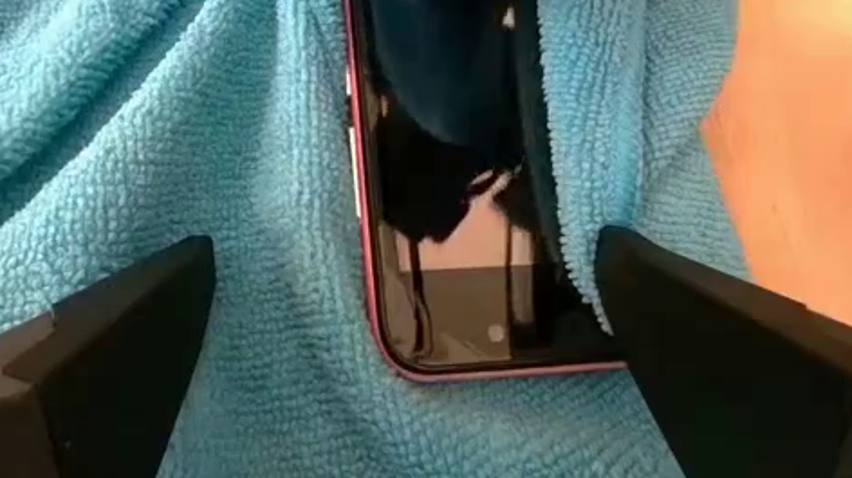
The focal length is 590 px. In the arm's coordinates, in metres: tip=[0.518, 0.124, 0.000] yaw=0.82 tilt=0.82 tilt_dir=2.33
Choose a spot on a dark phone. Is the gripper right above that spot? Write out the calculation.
Dark phone: pixel (448, 190)
Spot straight below the gripper: (407, 260)
Gap right in the image ≈ 0.008 m
Gap up in the image ≈ 0.013 m
Image right, in the arm's axes = (cos(yaw), sin(yaw)) = (cos(0.82), sin(0.82)) = (0.682, 0.731)
Image up, in the arm's axes = (-sin(yaw), cos(yaw)) = (-0.731, 0.682)
Move = gap right · image right + gap up · image up = 0.008 · (0.682, 0.731) + 0.013 · (-0.731, 0.682) = (-0.004, 0.015) m
New position = tip + move = (0.518, 0.124) + (-0.004, 0.015) = (0.514, 0.139) m
Length of the move = √((-0.004)² + 0.015²) = 0.016 m
Lined up (within 0.02 m)? 0.016 < 0.02, so yes
